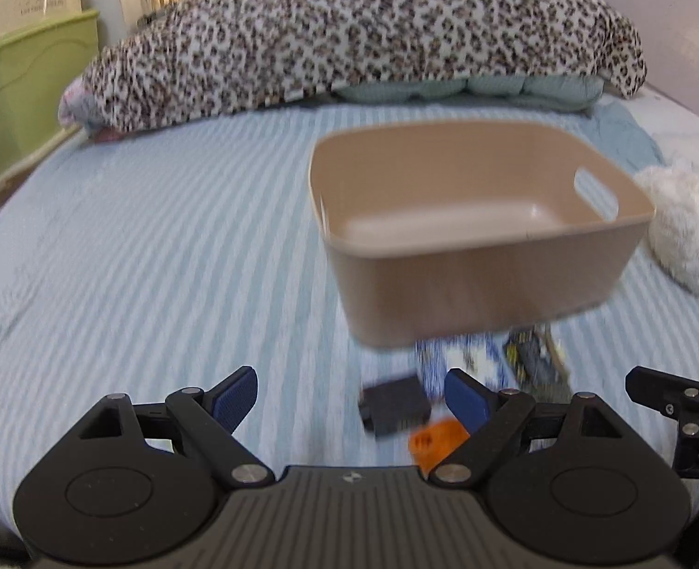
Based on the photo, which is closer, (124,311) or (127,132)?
(124,311)

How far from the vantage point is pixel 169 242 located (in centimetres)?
38.2

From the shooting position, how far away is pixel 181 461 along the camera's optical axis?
0.192 ft

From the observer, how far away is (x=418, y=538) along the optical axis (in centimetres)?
4.3

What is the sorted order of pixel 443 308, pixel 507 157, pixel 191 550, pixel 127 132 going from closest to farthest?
pixel 191 550, pixel 443 308, pixel 507 157, pixel 127 132

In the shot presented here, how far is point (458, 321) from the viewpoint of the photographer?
248 mm

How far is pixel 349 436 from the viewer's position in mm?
226

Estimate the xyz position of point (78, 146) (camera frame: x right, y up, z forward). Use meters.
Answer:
(-0.839, 0.431, 0.762)

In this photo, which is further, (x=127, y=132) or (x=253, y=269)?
(x=127, y=132)

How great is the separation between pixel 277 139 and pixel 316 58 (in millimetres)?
204

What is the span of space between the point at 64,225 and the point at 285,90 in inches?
19.96

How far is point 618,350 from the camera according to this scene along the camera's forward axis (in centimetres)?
24.5

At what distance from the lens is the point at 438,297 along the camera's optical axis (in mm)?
224

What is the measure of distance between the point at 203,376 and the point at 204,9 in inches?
31.99

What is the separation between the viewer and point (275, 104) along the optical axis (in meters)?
0.688

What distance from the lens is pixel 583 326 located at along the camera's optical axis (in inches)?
10.57

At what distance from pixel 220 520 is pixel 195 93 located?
2.667 feet

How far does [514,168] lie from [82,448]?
0.441 m

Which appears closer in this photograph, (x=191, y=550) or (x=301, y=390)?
(x=191, y=550)

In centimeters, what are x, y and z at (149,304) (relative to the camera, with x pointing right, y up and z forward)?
(-20.9, -2.1, 31.7)

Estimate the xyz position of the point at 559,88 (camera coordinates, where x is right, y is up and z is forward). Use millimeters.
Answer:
(485, 459, 600)

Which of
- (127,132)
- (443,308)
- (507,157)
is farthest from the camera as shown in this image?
(127,132)

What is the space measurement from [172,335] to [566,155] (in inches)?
18.04
